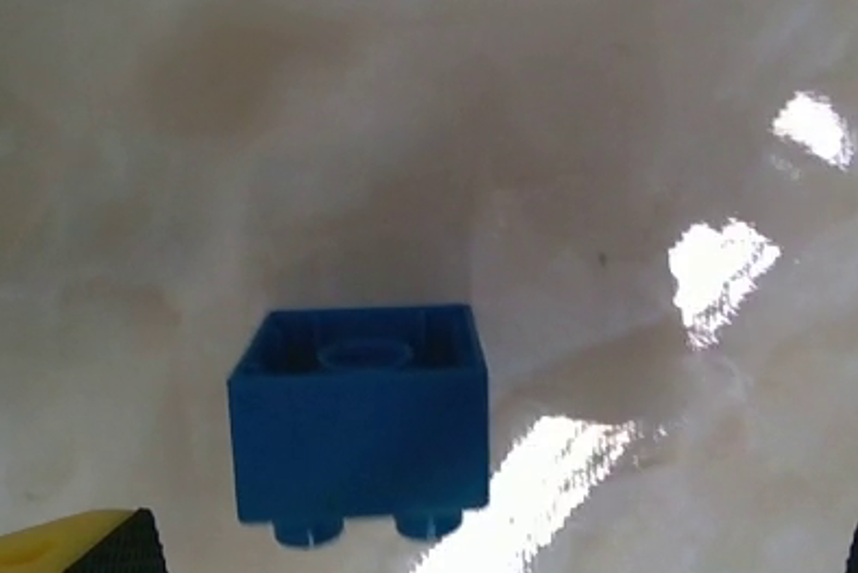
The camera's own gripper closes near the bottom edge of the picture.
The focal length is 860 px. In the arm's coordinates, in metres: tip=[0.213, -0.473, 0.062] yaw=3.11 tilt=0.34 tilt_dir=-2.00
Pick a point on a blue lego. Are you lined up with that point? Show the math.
Blue lego: pixel (360, 421)
Where the gripper would land: (491, 500)
Offset right in the picture ≈ -0.016 m
Offset up in the picture ≈ 0.010 m
Picture right, in the arm's axes = (cos(yaw), sin(yaw)) = (cos(3.11), sin(3.11)) = (-1.000, 0.032)
Picture up, in the arm's axes = (-sin(yaw), cos(yaw)) = (-0.032, -1.000)
Move = offset right × picture right + offset up × picture up = -0.016 × (-1.000, 0.032) + 0.010 × (-0.032, -1.000) = (0.016, -0.011) m
New position = tip + move = (0.213, -0.473) + (0.016, -0.011) = (0.229, -0.484) m
Length of the move = √(0.016² + (-0.011)²) = 0.019 m
Lined up (within 0.02 m)? 0.019 < 0.02, so yes
